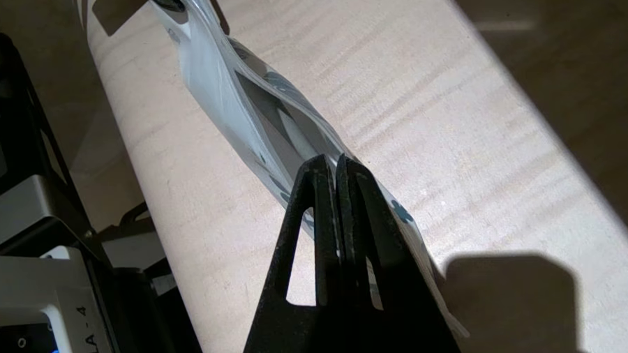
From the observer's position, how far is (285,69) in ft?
0.814

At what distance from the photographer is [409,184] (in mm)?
215

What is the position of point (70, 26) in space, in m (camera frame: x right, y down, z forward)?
(-0.780, -0.478, 1.401)

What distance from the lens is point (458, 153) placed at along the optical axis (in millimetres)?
212

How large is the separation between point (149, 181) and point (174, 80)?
0.062 metres

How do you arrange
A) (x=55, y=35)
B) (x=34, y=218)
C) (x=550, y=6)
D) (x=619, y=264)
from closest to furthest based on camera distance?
(x=619, y=264) → (x=550, y=6) → (x=34, y=218) → (x=55, y=35)

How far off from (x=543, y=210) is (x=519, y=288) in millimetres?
35

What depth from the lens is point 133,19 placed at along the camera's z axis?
0.288 meters

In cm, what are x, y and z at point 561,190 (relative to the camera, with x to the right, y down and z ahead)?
(10.5, 0.6, 19.7)

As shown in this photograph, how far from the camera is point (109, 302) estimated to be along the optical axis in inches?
17.76

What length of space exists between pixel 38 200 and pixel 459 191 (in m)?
0.430

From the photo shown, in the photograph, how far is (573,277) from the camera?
0.188 meters

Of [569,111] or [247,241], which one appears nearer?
[569,111]

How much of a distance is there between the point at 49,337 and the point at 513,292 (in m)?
0.445

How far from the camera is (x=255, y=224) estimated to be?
233mm

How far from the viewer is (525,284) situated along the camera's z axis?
192mm

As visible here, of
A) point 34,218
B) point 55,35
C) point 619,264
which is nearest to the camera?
point 619,264

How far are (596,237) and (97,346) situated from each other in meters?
0.405

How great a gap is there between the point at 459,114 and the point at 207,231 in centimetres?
14.1

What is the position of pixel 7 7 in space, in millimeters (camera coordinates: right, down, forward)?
(-1079, -595, 1531)

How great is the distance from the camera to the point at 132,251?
2.720 feet

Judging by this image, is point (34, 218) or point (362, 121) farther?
point (34, 218)

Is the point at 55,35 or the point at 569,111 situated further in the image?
the point at 55,35
